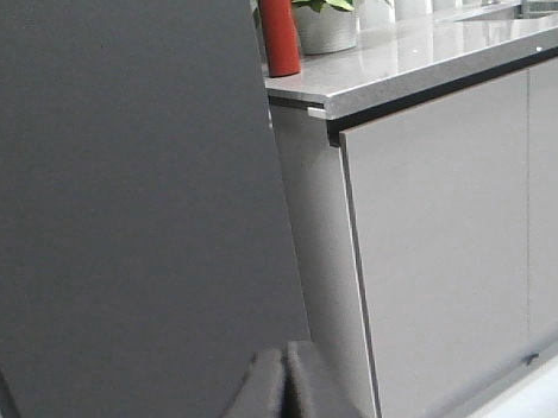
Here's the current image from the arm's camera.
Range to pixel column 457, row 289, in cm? around 126.7 centimeters
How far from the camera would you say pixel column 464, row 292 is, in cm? around 128.4 centimeters
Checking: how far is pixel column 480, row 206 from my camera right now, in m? around 1.240 meters
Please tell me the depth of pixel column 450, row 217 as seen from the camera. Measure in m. around 1.194 meters
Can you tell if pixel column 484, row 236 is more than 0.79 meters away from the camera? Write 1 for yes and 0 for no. 1
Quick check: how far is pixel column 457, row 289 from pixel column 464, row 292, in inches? around 1.1 inches
